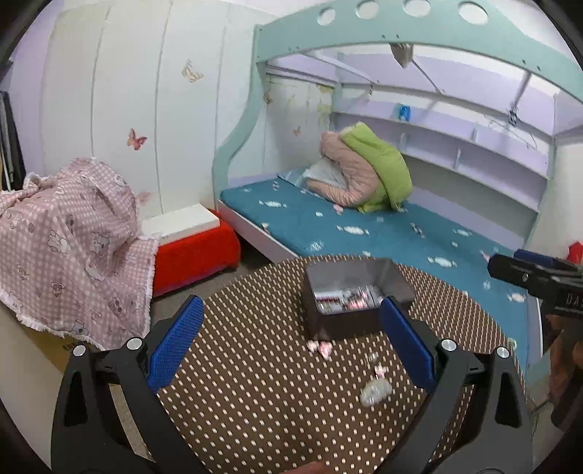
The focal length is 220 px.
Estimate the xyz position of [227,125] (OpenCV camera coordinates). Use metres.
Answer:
(-0.419, -0.712, 1.299)

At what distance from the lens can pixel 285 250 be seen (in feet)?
3.328

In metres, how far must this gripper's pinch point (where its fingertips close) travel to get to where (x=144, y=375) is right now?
0.094

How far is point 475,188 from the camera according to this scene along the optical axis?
1.167 meters

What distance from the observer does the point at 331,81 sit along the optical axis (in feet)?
5.371

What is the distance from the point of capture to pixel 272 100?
4.621 feet

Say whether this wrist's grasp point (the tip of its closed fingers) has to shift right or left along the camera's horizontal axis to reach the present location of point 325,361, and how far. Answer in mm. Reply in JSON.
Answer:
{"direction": "right", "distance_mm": 43}

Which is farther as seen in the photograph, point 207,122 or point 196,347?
point 207,122

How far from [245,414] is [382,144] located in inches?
60.39

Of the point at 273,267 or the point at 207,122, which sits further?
the point at 207,122

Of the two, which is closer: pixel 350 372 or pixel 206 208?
pixel 350 372

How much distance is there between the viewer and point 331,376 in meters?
0.226

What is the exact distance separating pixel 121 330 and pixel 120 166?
90.9cm

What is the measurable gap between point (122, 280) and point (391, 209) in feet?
5.345

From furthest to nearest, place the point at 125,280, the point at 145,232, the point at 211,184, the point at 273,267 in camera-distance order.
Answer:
the point at 211,184 > the point at 145,232 > the point at 125,280 > the point at 273,267

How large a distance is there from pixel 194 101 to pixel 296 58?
0.838 metres

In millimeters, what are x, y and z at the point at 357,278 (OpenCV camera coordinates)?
(106, 71, 344)

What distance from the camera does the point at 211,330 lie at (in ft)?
0.888

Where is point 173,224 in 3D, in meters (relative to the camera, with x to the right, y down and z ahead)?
(-0.666, -0.055, 1.130)

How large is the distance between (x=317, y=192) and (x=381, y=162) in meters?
0.479

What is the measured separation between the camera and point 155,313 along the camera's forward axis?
1.018 metres

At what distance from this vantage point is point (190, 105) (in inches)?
42.11

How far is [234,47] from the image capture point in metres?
1.024

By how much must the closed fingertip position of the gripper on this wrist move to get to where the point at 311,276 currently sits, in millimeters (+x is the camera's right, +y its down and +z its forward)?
(29, 26, 192)

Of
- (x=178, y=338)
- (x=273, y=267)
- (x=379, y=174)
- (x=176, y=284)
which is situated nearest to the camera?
(x=178, y=338)

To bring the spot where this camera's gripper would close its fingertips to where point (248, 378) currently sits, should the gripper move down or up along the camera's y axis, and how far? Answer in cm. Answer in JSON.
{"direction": "down", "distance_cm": 13.2}

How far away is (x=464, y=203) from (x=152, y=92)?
84.52 inches
